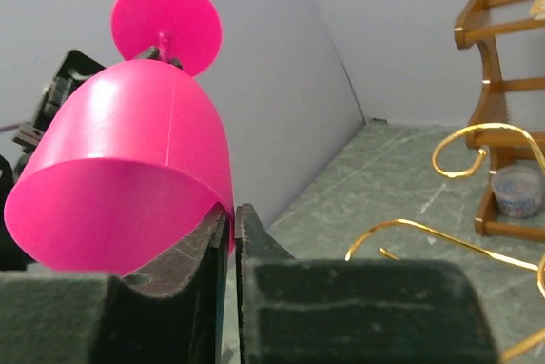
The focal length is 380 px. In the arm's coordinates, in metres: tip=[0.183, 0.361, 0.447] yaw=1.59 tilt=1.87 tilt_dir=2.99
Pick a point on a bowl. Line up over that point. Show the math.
Bowl: pixel (126, 187)
Spot straight below the gripper: (239, 207)
Gap right in the image: about -0.034 m
Gap up in the image: about 0.000 m
Image right, in the arm's axes = (cos(yaw), sin(yaw)) = (cos(1.59), sin(1.59)) = (-0.019, 1.000)
Image up, in the arm's axes = (-sin(yaw), cos(yaw)) = (-1.000, -0.019)
Move = gap right * image right + gap up * image up = -0.034 * (-0.019, 1.000) + 0.000 * (-1.000, -0.019) = (0.001, -0.034) m
New position = tip + move = (0.183, 0.361) + (0.001, -0.034) = (0.184, 0.327) m
Distance to move = sqrt(0.001^2 + (-0.034)^2) = 0.034 m
Lined up before moving (within 0.02 m)? 0.034 >= 0.02, so no
